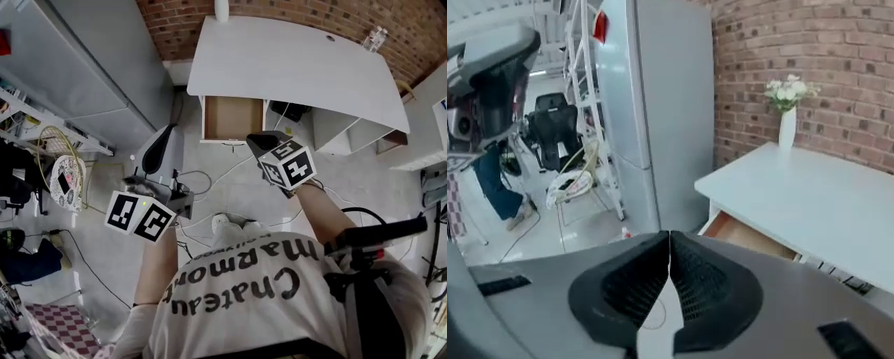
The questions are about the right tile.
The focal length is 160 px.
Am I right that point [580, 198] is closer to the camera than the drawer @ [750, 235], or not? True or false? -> False
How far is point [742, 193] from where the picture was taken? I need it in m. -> 0.427 m
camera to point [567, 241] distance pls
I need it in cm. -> 118.6 cm
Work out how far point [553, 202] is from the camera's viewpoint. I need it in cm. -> 88.8 cm
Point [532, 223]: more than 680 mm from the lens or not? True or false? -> True
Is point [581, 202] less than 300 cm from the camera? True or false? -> True
